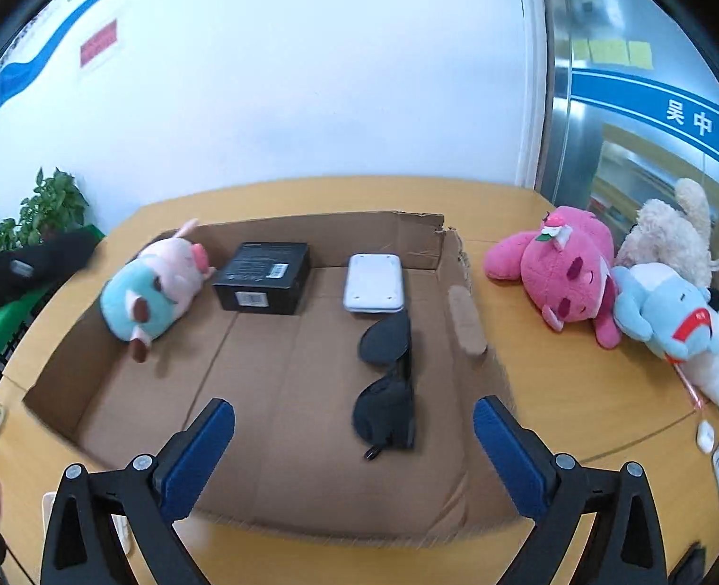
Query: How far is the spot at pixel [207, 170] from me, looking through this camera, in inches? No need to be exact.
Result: roughly 31 inches
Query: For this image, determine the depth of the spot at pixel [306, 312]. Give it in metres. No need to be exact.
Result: roughly 0.34 metres
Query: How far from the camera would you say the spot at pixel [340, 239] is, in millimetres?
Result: roughly 386 millimetres
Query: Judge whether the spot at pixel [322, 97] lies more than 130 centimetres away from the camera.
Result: nope
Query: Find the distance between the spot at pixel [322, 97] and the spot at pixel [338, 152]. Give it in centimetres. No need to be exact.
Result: roughly 17 centimetres
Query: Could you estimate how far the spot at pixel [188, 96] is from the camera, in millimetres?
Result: roughly 612 millimetres
